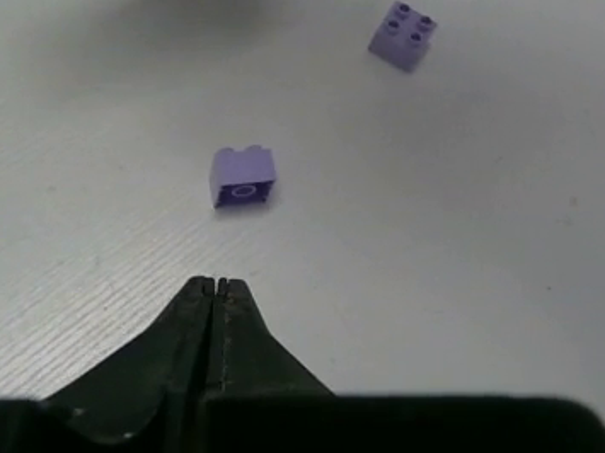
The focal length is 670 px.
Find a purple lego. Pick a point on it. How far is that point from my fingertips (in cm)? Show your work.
Where the fingertips would meet: at (215, 293), depth ≈ 14.9 cm
Purple lego: at (401, 41), depth ≈ 42.2 cm
Forward = object depth - fingertip depth = 42.2 - 14.9 = 27.3 cm
Right of the fingertips ≈ 10.8 cm
Down from the fingertips ≈ -12.8 cm
Straight-line distance = √(forward² + right² + down²) = √(27.3² + 10.8² + (-12.8)²) = 32.0 cm
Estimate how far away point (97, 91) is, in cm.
40.1
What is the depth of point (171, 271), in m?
0.36
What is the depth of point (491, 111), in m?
0.43
